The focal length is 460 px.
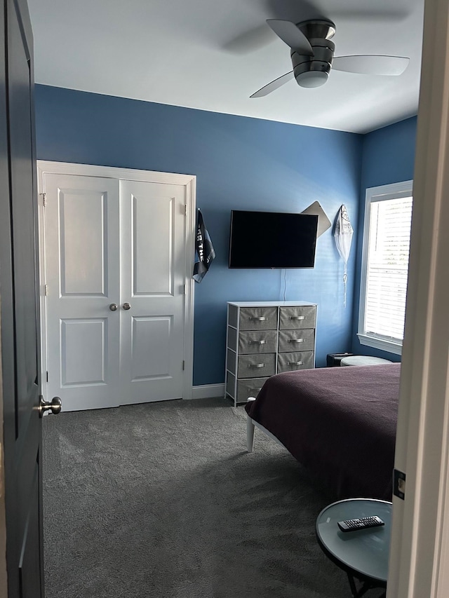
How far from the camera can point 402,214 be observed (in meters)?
4.50

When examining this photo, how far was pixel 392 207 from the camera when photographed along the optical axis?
4637 mm

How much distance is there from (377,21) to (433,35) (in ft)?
7.03

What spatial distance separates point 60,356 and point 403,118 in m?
3.83

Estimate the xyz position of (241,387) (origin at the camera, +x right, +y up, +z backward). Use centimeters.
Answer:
(16, -82, -427)

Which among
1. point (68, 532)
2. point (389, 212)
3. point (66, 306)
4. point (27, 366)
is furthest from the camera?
point (389, 212)

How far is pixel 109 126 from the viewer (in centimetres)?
394

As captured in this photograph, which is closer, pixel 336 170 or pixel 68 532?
pixel 68 532

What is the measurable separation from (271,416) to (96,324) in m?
1.88

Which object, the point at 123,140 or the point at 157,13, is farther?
the point at 123,140

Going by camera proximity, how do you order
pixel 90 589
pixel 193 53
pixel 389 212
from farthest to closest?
pixel 389 212 → pixel 193 53 → pixel 90 589

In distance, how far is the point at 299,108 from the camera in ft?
13.5

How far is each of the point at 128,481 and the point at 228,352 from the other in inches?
72.5

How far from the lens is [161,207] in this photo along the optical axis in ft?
13.6

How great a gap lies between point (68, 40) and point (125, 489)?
2.83 m

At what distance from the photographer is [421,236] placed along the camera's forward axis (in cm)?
86

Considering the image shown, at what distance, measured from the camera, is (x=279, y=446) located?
11.4 ft

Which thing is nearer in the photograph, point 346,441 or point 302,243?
point 346,441

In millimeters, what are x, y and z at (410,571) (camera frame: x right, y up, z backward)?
(369, -539, -908)

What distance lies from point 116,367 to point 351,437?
8.13 ft

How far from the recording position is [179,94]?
3.85 metres

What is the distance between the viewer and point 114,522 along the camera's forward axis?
8.00 ft

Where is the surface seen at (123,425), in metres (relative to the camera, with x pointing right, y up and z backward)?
(-0.83, -1.04, -3.76)
